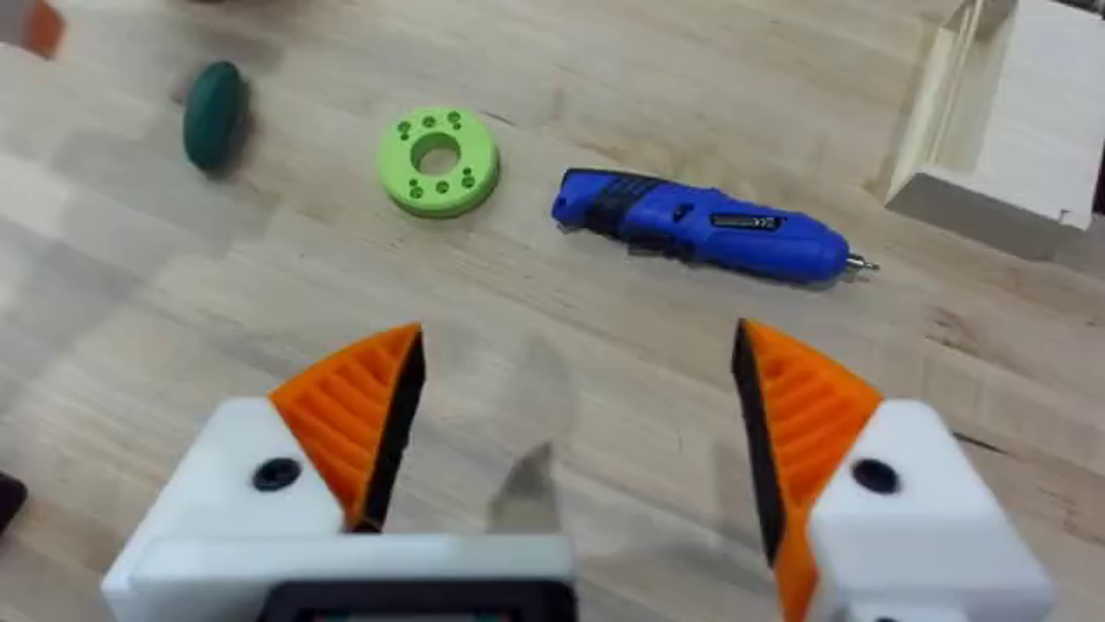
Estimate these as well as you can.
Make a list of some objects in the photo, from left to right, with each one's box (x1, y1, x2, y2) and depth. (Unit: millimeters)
dark green oval object: [183, 60, 247, 171]; 480 mm
green plastic ring: [378, 107, 499, 218]; 462 mm
blue electric screwdriver: [552, 169, 879, 283]; 435 mm
wooden box: [886, 0, 1105, 259]; 435 mm

